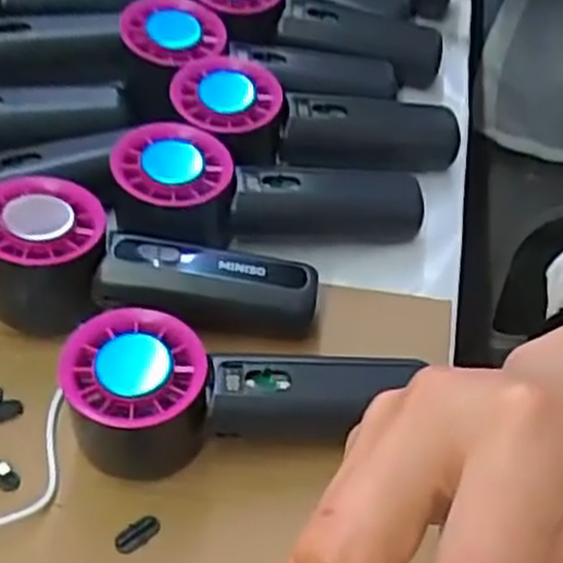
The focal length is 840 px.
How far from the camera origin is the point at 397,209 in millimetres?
452

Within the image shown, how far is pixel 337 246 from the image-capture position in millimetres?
455

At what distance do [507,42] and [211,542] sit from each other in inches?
23.64

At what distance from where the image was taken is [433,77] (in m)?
0.536

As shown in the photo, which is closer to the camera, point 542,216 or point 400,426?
point 400,426

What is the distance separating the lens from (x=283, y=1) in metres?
0.511

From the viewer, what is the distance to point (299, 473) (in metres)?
0.353

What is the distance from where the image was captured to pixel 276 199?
0.434 metres

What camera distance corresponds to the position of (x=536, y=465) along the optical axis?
149mm

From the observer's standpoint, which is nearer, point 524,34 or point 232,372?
point 232,372

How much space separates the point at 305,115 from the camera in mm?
467

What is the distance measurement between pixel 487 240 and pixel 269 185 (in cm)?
63.2

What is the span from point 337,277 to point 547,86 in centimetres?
43.8

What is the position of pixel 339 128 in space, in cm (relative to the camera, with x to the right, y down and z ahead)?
(3.3, -8.3, 47.2)

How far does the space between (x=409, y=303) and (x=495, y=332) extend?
72.2cm

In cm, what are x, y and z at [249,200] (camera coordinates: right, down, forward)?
(-1.5, -3.9, 43.1)

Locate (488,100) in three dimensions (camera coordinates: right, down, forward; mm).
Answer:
(204, -174, 827)

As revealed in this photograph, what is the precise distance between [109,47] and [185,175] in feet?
0.479

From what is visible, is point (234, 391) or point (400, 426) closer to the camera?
point (400, 426)

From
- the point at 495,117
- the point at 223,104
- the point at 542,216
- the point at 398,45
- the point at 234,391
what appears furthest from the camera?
the point at 542,216

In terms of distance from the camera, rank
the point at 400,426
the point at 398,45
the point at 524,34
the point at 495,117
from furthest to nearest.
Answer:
the point at 495,117 > the point at 524,34 > the point at 398,45 > the point at 400,426

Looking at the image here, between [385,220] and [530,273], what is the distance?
0.625 metres

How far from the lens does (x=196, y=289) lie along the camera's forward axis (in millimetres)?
397
